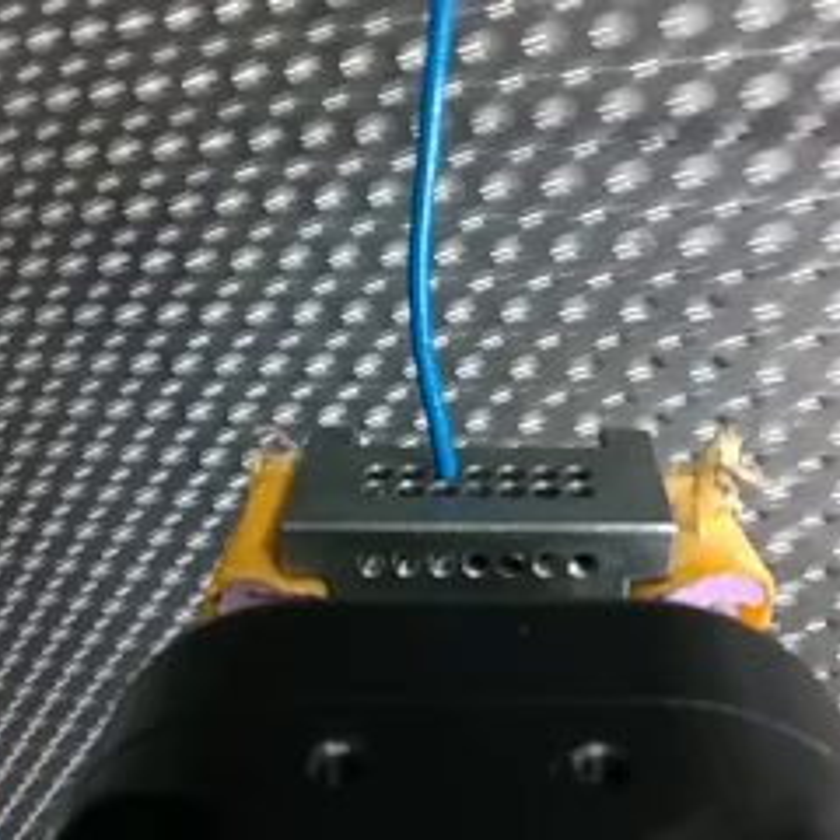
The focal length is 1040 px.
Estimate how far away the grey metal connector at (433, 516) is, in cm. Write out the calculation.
True size ≈ 4.3 cm
Edges: (278, 516), (670, 516)
Apparent size = 670 − 278 = 392 px
Distance = focal length × true size ÷ apparent size = 1040 × 4.3 ÷ 392 = 11.4 cm
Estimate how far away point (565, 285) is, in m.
0.331
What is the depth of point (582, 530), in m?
0.112
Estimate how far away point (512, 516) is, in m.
0.114
